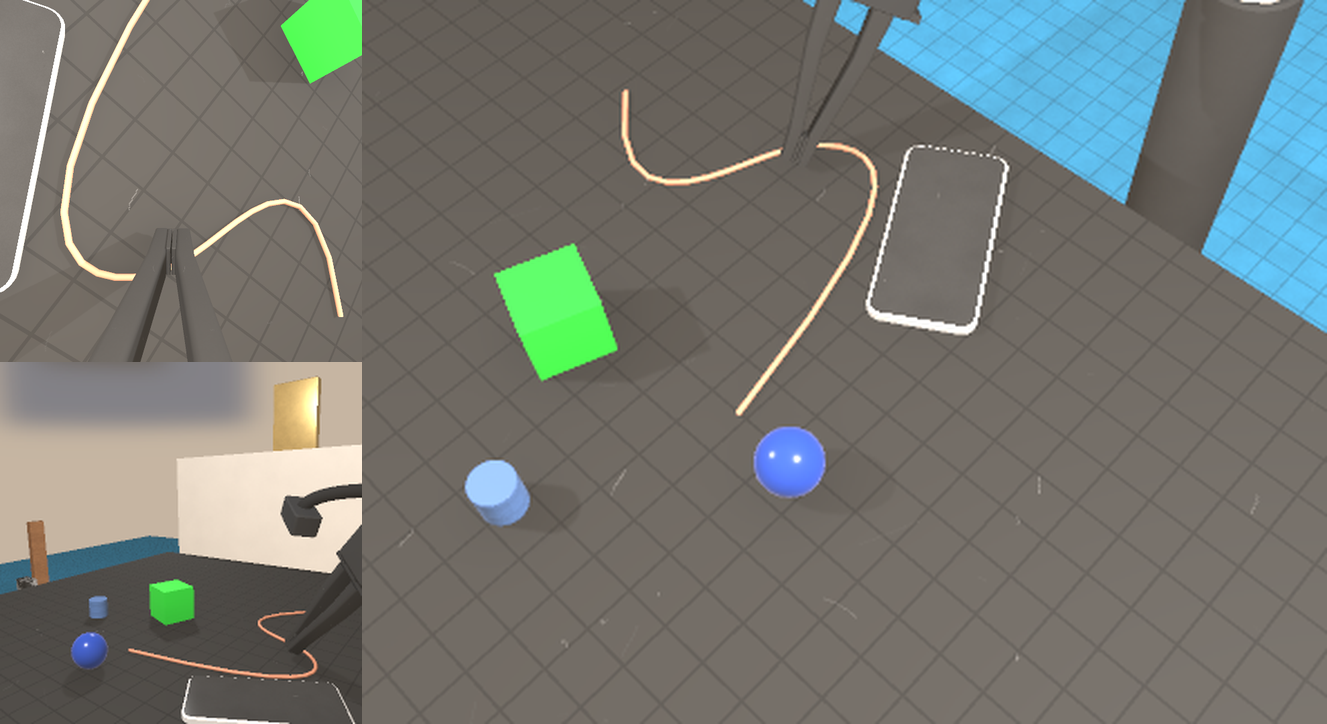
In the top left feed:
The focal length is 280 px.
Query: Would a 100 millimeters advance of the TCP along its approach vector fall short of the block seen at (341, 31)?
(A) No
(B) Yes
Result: A
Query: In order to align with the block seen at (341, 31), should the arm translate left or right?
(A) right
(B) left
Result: A
